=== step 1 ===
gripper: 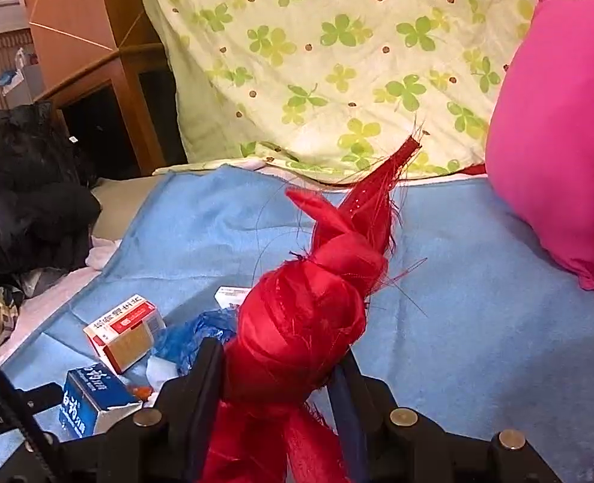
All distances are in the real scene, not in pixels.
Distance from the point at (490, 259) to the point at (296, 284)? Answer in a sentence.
The distance from the point at (296, 284) to the point at (490, 259) is 14.3 inches.
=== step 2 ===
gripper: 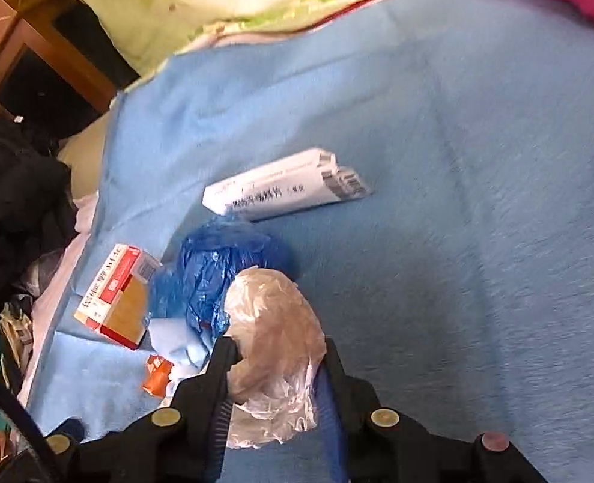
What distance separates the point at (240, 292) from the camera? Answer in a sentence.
Seen from the camera, the point at (240, 292) lies at a depth of 5.0 inches.
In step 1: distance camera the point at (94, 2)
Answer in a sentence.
The range from the camera to the point at (94, 2) is 30.2 inches.
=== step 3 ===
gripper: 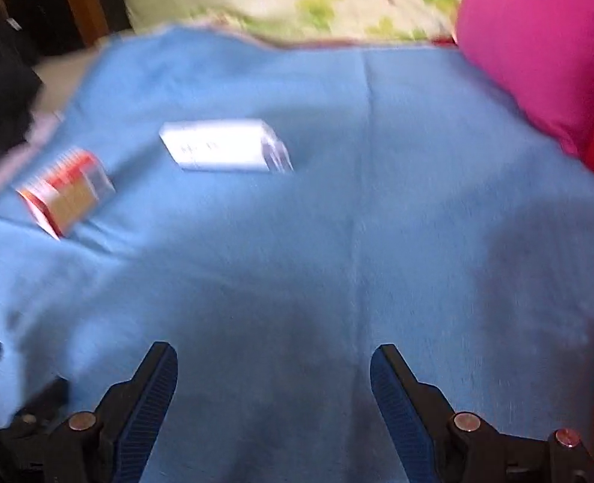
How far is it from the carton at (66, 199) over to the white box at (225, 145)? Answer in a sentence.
The vector from the carton at (66, 199) to the white box at (225, 145) has a length of 6.4 inches.
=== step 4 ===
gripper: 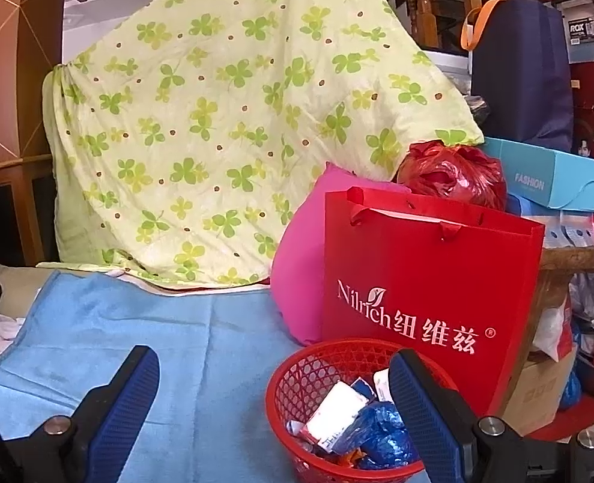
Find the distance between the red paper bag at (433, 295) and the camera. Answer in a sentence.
The red paper bag at (433, 295) is at a depth of 17.5 inches.
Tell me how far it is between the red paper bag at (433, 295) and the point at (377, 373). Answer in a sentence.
From the red paper bag at (433, 295) to the point at (377, 373) it is 5.4 inches.
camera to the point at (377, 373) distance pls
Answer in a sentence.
The range from the camera to the point at (377, 373) is 19.2 inches.
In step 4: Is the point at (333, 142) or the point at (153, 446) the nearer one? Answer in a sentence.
Comparing the point at (333, 142) with the point at (153, 446), the nearer to the camera is the point at (153, 446).
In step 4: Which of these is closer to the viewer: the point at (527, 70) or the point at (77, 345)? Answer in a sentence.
Of the point at (527, 70) and the point at (77, 345), the one in front from the camera's view is the point at (527, 70).
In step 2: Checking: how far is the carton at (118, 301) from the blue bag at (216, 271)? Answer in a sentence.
Taking depth into account, the carton at (118, 301) and the blue bag at (216, 271) are 5.2 inches apart.
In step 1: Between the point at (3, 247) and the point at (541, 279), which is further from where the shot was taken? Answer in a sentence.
Between the point at (541, 279) and the point at (3, 247), the one lying at greater depth is the point at (3, 247).
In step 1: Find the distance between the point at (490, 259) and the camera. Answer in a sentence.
In camera coordinates, the point at (490, 259) has a depth of 15.3 inches.
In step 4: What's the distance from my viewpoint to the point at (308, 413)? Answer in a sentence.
Relative to the camera, the point at (308, 413) sits at a depth of 19.1 inches.
